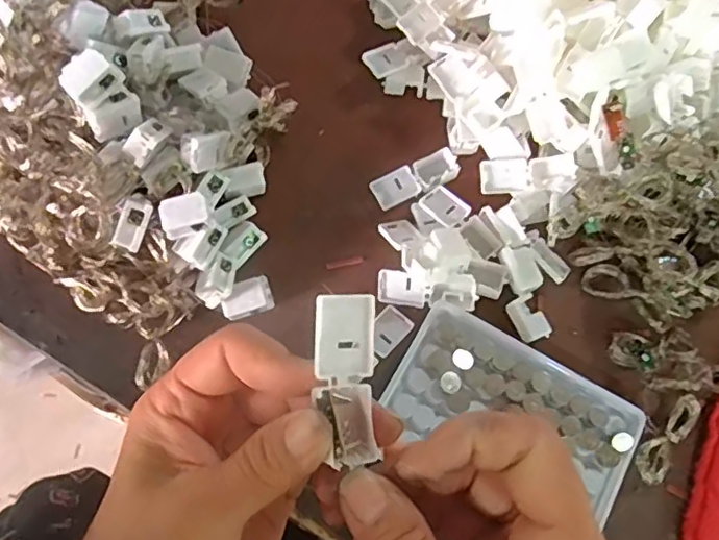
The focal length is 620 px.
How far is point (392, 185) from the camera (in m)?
0.38
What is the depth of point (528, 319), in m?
0.35
